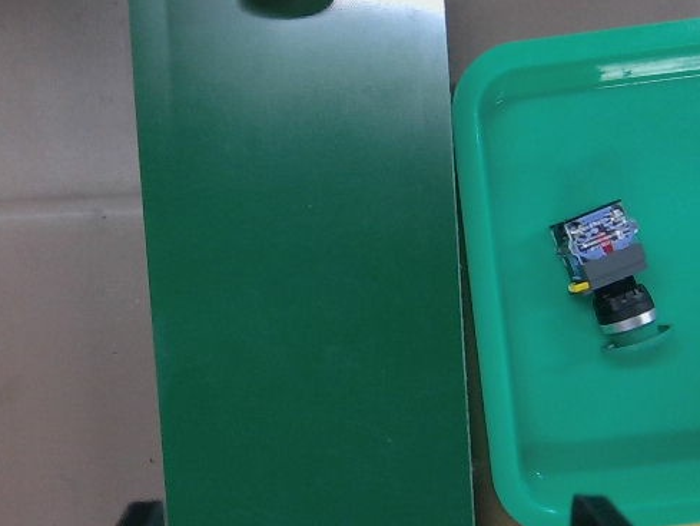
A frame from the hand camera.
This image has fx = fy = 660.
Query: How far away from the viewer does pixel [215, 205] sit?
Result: about 30.9 cm
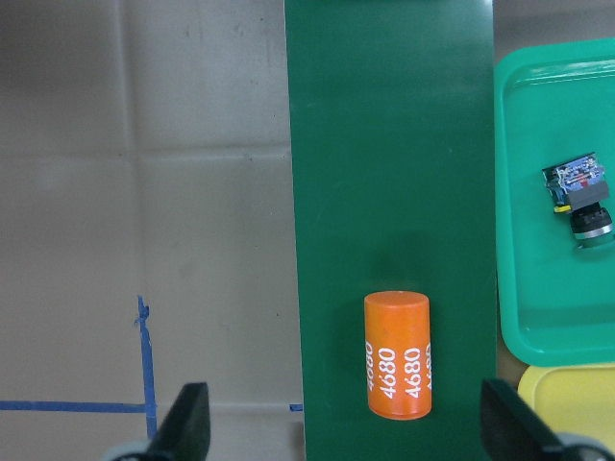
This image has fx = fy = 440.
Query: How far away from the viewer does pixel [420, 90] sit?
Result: about 31.9 cm
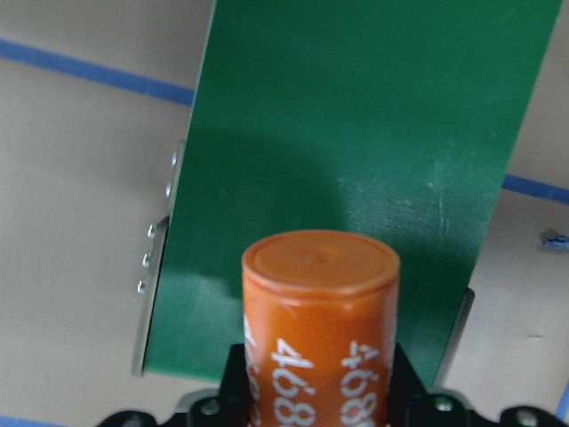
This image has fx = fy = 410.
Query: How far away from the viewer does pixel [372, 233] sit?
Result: about 19.6 cm
